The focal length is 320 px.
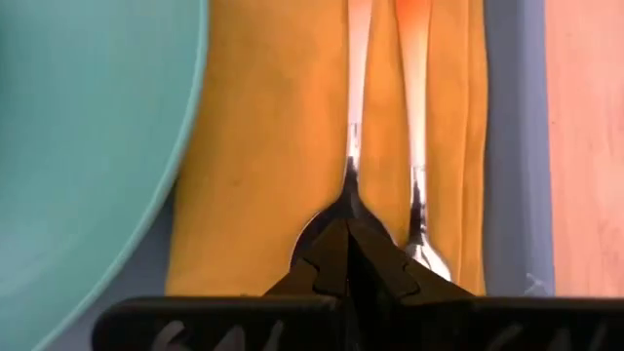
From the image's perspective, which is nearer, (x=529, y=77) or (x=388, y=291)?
(x=388, y=291)

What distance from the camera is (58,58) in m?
0.129

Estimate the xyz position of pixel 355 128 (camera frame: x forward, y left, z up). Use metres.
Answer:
(0.124, -0.017, 0.019)

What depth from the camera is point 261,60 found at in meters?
0.128

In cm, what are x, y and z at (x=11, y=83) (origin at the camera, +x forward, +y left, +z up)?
(12.8, 12.4, 3.8)

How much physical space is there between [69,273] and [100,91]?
0.071 meters

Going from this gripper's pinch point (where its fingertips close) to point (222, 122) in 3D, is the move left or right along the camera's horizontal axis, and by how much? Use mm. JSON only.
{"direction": "left", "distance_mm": 46}

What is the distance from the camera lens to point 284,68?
12.8cm

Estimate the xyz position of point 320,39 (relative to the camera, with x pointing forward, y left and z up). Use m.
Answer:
(0.129, -0.003, 0.057)

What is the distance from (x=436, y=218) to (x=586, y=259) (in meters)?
0.070

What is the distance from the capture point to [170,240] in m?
0.125

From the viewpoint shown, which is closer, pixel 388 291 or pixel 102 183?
pixel 388 291

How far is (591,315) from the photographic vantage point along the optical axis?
3.4cm

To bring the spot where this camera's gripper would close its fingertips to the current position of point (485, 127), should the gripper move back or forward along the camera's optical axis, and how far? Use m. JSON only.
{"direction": "forward", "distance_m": 0.020}

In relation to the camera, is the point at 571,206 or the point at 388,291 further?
the point at 571,206

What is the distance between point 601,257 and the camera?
12.9 cm

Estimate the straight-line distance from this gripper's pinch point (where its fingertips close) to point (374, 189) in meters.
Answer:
0.022

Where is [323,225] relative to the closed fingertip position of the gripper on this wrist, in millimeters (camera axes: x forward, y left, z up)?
(9, 7, 0)

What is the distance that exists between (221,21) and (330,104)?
56 mm

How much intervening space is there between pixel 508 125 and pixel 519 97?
14 millimetres

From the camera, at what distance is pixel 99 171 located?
120mm

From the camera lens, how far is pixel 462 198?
12.1 cm

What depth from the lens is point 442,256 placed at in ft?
0.378

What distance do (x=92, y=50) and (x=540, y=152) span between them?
192 mm

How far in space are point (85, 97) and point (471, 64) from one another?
0.160 metres
